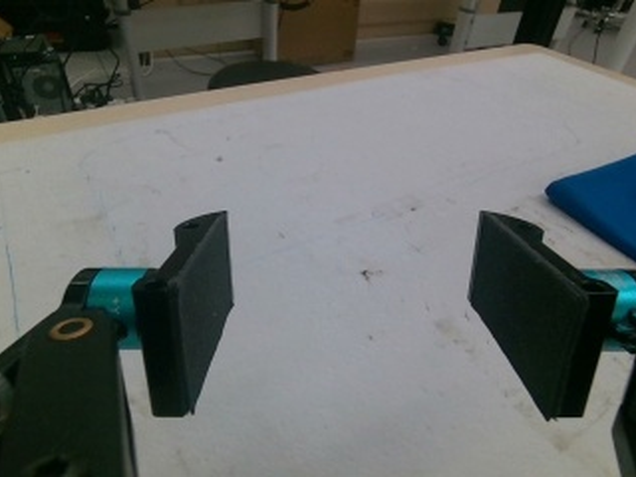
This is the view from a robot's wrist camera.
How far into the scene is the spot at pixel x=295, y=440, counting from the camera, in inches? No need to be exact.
7 inches
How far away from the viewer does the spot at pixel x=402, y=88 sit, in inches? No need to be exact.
18 inches
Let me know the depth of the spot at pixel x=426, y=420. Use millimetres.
184 millimetres
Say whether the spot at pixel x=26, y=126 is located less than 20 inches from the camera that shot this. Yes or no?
Yes
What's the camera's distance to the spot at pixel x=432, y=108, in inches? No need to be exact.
17 inches
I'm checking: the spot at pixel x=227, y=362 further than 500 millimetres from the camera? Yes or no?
No
